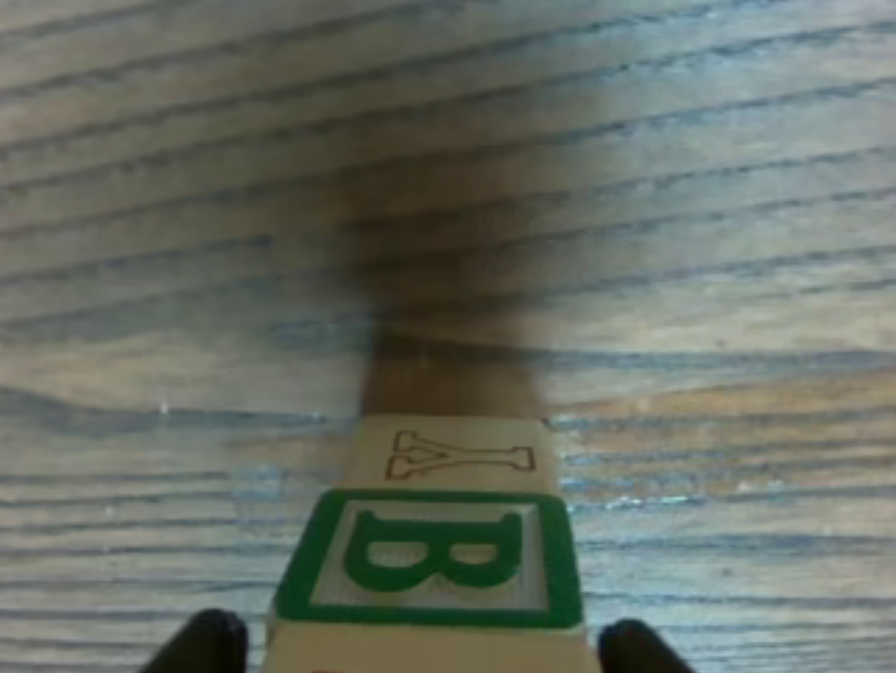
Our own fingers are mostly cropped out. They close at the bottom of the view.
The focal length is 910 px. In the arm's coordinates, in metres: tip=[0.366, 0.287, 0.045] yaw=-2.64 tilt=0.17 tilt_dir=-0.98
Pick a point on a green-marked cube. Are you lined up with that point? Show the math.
Green-marked cube: pixel (408, 557)
Spot straight below the gripper: (452, 472)
Offset right in the image ≈ -0.004 m
Offset up in the image ≈ 0.010 m (measured parallel to the ground, though from here the point appears below the landing spot)
Image right, in the arm's axes = (cos(yaw), sin(yaw)) = (cos(-2.64), sin(-2.64)) = (-0.877, -0.481)
Image up, in the arm's axes = (-sin(yaw), cos(yaw)) = (0.481, -0.877)
Move = offset right × image right + offset up × image up = -0.004 × (-0.877, -0.481) + 0.010 × (0.481, -0.877) = (0.008, -0.007) m
Goal = tip + move = (0.366, 0.287) + (0.008, -0.007) = (0.374, 0.280) m
Length of the move = √(0.008² + (-0.007)²) = 0.011 m
Lined up (within 0.02 m)? 0.011 < 0.02, so yes
